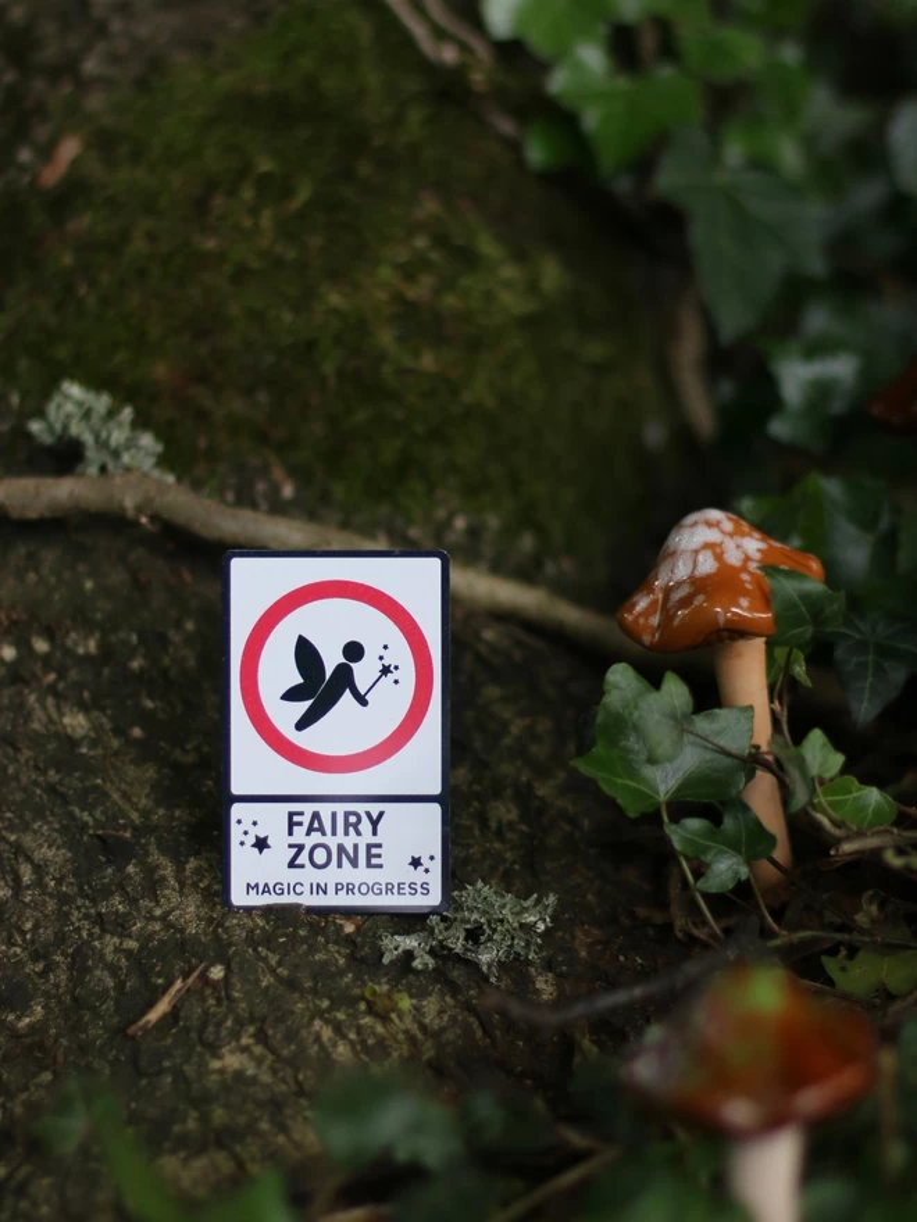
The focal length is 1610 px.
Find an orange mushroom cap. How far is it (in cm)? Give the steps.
Position in the image: (757, 1056)
Edge pixels: (624, 1067), (877, 1044)
Apparent span = √((877 - 624)² + (1067 - 1044)²) = 254 px
Actual span ≈ 5.0 cm
Distance = focal length × actual span / apparent span = 1610 × 5.0 / 254 = 31.7 cm
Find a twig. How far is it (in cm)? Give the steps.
Position in the image: (631, 992)
Edge pixels: (484, 1006), (764, 947)
Apparent span = √((764 - 484)² + (1006 - 947)²) = 286 px
Actual span ≈ 6.8 cm
Distance = focal length × actual span / apparent span = 1610 × 6.8 / 286 = 38.3 cm
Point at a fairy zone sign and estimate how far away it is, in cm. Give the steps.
Position in the image: (338, 729)
Edge pixels: (335, 554), (338, 910)
Apparent span = √((338 - 335)² + (910 - 554)²) = 356 px
Actual span ≈ 10.2 cm
Distance = focal length × actual span / apparent span = 1610 × 10.2 / 356 = 46.1 cm
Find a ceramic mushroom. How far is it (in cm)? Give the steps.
Position in the image: (730, 624)
Edge pixels: (696, 513), (780, 890)
Apparent span = √((780 - 696)² + (890 - 513)²) = 386 px
Actual span ≈ 10.6 cm
Distance = focal length × actual span / apparent span = 1610 × 10.6 / 386 = 44.2 cm
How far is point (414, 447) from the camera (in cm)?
57.2
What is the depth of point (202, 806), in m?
0.487
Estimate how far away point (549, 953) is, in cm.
45.8
